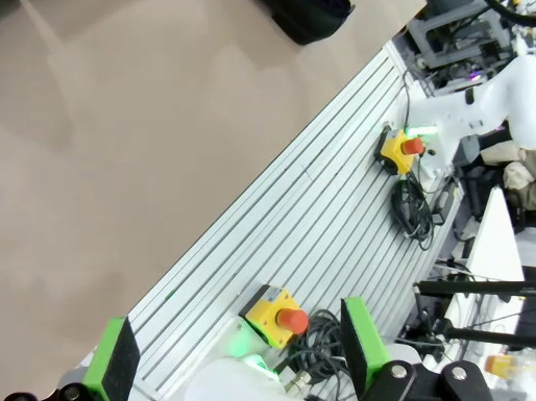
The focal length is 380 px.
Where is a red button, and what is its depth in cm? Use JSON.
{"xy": [294, 321], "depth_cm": 55.9}
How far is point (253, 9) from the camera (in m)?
0.493
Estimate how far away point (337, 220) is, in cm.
75.3
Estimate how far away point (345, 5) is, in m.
0.471
